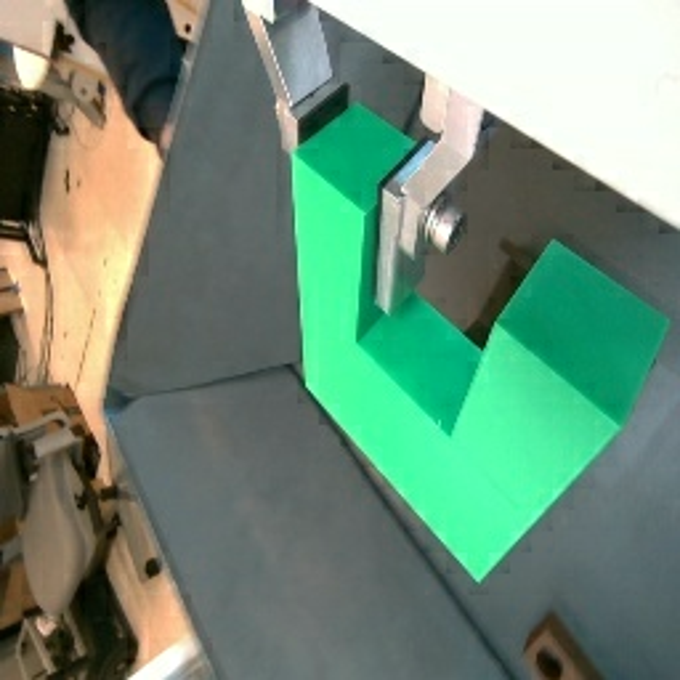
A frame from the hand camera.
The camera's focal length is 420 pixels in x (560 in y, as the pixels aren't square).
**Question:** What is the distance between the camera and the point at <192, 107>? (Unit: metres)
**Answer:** About 0.417 metres from the camera.

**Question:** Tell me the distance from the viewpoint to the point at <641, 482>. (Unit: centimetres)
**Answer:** Close to 31.3 centimetres.

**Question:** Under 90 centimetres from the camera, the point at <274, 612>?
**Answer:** yes

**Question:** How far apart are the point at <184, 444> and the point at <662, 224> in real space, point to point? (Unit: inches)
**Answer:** About 19.0 inches apart.

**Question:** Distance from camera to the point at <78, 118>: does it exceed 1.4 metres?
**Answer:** yes

